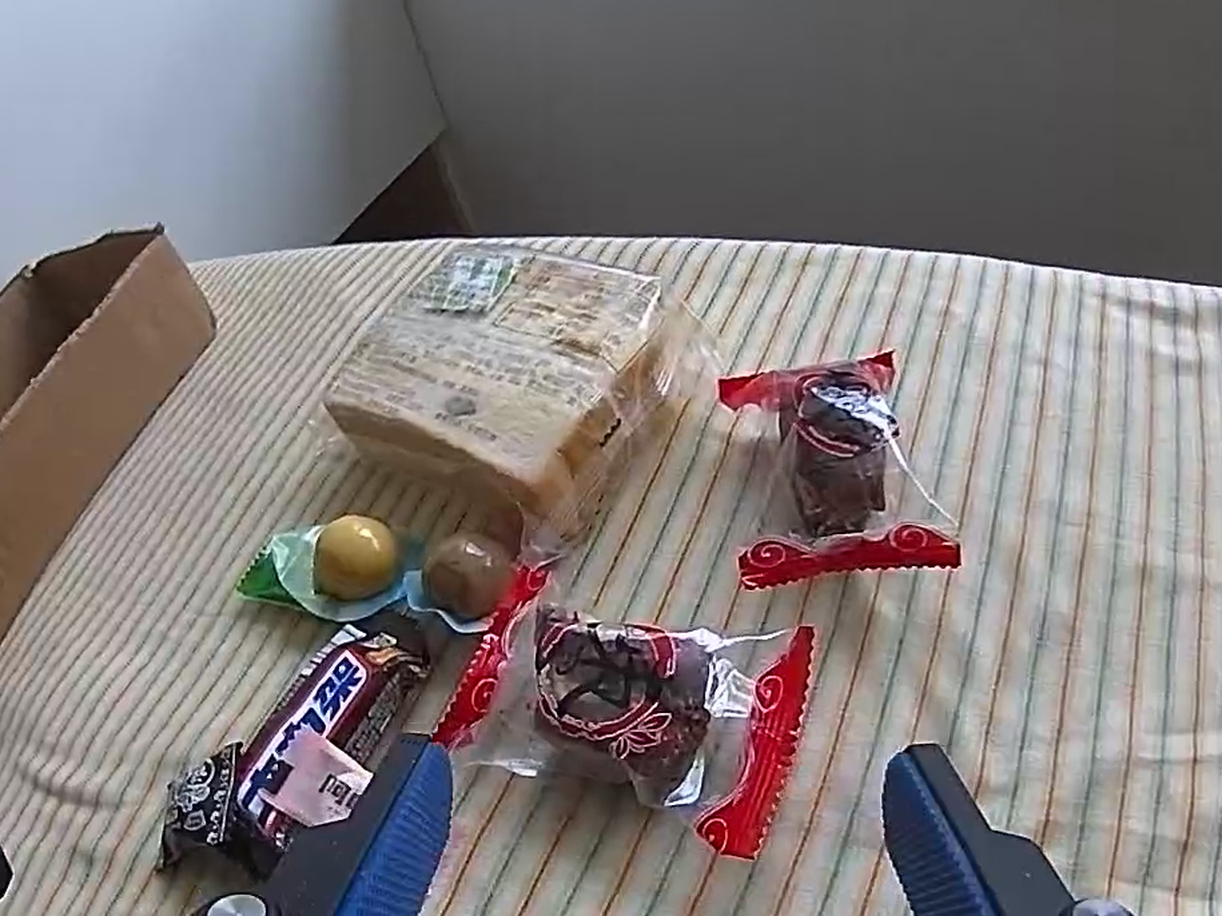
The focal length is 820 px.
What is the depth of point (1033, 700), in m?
0.183
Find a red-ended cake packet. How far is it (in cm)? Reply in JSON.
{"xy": [844, 502], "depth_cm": 20.4}
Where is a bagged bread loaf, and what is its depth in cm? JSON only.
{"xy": [518, 375], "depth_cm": 23.0}
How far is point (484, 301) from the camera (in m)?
0.254
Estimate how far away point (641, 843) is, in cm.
18.1
